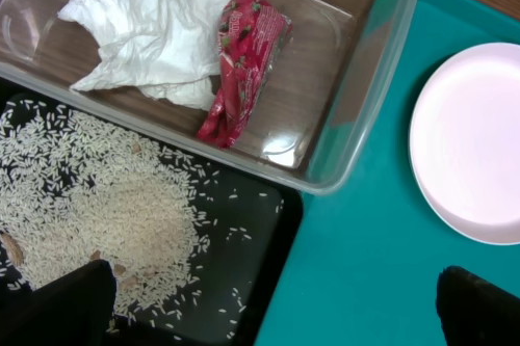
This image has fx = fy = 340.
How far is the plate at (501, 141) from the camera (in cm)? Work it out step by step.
Actual size ≈ 18.8 cm
Edge pixels: (501, 43), (501, 243)
Size in pixels = 243 - 43 = 200 px
Distance = focal length · actual size / size in pixels = 340 · 18.8 / 200 = 32.0 cm
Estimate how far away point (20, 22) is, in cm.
28.2
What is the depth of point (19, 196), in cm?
27.8
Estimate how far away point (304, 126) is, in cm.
31.0
